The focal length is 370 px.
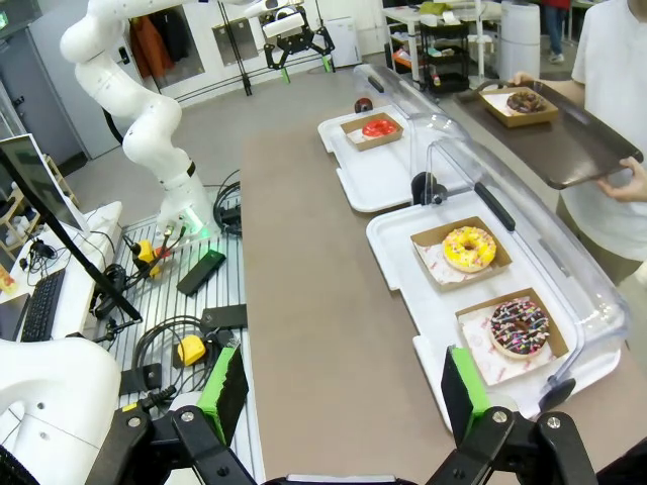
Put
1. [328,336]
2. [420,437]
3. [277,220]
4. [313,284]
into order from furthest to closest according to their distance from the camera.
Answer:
[277,220] > [313,284] > [328,336] > [420,437]

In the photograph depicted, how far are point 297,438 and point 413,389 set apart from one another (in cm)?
18.1

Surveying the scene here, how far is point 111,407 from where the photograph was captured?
0.35 meters

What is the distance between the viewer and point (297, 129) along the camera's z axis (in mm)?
1113

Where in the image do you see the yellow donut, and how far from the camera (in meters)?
(468, 245), 0.618 meters

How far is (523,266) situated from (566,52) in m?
5.01

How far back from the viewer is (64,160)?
12.614 feet

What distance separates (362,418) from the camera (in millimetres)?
479

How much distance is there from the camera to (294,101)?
3.35m

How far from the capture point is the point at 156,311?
89.7cm

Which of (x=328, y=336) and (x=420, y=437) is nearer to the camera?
(x=420, y=437)

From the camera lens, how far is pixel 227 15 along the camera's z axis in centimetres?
338.9

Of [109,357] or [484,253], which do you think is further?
[484,253]

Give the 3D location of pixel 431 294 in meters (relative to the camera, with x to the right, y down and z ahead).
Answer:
(0.178, 0.073, 0.592)

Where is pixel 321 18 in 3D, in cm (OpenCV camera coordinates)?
(-2.8, -264.1, 358.8)

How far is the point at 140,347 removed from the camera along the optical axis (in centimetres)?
78.4

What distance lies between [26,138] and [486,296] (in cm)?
115.5

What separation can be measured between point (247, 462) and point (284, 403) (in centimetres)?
19.2
